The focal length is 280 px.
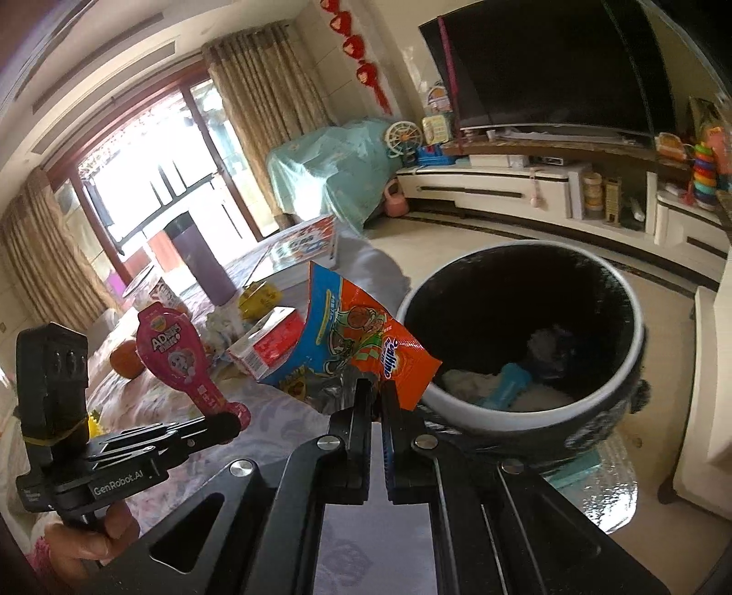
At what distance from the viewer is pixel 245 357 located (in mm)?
254

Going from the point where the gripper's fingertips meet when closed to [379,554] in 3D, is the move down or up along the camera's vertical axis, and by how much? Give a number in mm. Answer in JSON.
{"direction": "down", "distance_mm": 99}

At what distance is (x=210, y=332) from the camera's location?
0.972 ft

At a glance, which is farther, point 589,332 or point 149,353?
point 589,332

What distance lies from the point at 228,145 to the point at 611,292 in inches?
113.40

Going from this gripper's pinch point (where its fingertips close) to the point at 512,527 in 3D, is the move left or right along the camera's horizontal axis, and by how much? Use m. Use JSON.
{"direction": "right", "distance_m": 0.033}

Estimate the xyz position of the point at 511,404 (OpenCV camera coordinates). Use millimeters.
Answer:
(137, 88, 244)

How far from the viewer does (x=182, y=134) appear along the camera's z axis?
2.13m

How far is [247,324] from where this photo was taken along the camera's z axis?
0.33m

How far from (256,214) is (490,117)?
205.7cm

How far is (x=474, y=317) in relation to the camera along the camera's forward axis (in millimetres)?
285

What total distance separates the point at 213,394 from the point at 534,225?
4.470ft

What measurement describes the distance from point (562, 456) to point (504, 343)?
0.18 meters

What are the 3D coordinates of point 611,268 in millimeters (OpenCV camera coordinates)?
(199, -38, 169)

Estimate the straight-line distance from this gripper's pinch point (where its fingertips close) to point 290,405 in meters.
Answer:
0.13

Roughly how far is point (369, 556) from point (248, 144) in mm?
2511

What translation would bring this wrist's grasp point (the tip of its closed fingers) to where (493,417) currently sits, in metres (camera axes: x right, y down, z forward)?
(0.063, 0.017, 0.003)

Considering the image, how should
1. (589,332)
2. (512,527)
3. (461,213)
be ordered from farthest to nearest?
(461,213), (589,332), (512,527)

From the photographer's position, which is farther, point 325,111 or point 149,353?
point 325,111

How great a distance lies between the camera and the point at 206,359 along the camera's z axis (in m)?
0.16

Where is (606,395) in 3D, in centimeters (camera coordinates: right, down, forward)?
(12.6, 4.3, 10.8)

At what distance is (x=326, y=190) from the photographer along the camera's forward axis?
155.7 centimetres

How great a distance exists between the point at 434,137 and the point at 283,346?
1607 mm

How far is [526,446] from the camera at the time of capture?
0.12 meters

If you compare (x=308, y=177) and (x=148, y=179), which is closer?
(x=308, y=177)

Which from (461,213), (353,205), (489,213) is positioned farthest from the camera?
(353,205)

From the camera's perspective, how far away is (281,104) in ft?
5.99
